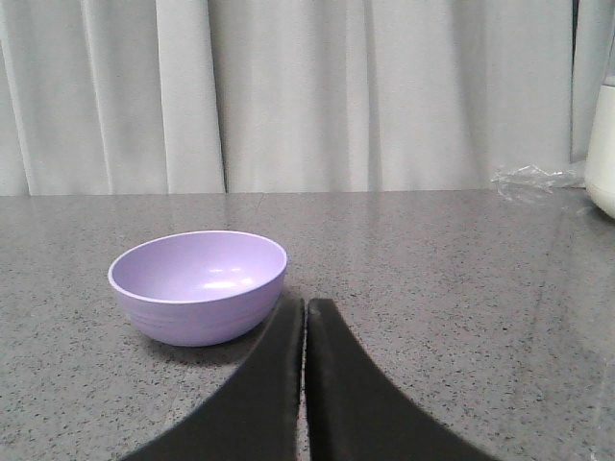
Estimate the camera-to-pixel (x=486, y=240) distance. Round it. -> 56 cm
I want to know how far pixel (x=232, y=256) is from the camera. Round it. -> 42 cm
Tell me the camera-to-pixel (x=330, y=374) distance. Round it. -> 8 cm
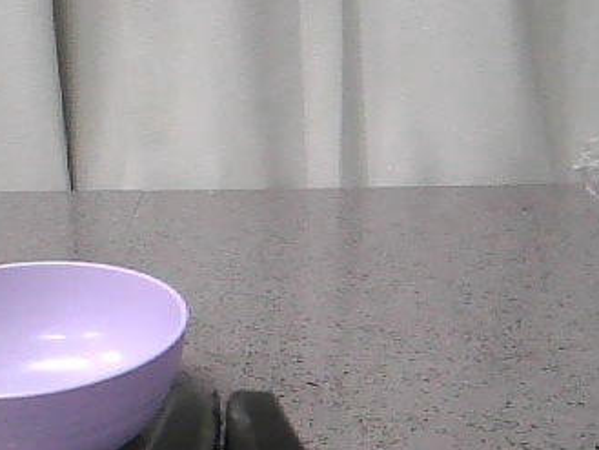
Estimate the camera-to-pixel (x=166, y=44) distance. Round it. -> 76 cm
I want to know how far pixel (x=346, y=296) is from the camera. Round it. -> 55 cm
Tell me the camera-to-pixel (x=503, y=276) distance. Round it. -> 58 cm
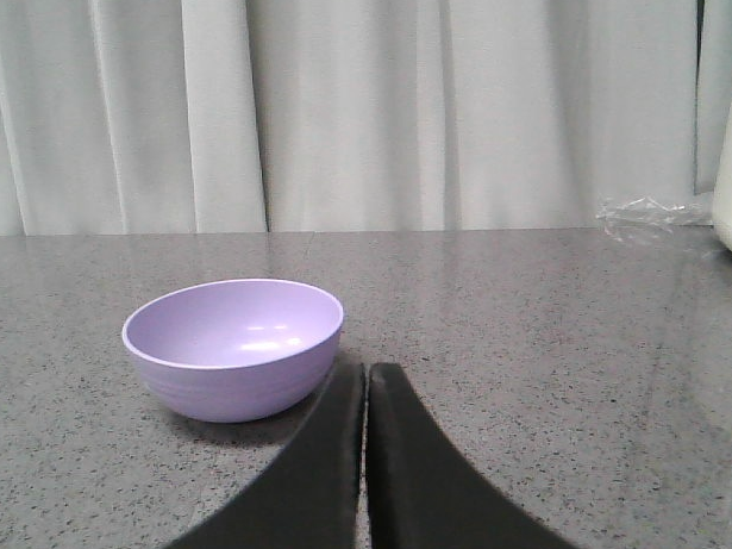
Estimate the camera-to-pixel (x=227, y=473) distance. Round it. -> 32 cm
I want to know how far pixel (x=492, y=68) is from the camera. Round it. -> 73 cm
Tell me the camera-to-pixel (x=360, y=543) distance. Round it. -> 27 cm
